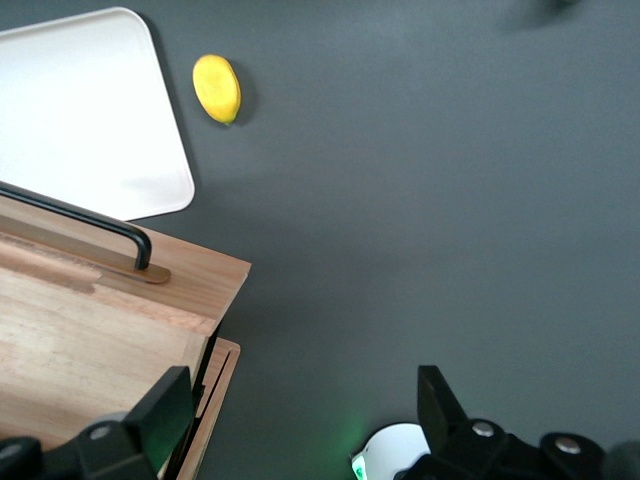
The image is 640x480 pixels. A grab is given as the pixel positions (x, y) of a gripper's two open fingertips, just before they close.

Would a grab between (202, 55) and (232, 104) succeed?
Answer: No

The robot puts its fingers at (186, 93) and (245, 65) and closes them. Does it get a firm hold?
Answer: Yes

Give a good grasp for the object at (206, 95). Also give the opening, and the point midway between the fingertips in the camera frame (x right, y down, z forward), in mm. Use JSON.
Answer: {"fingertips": [[194, 99], [247, 82]], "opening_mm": 75, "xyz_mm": [-139, -201, 516]}

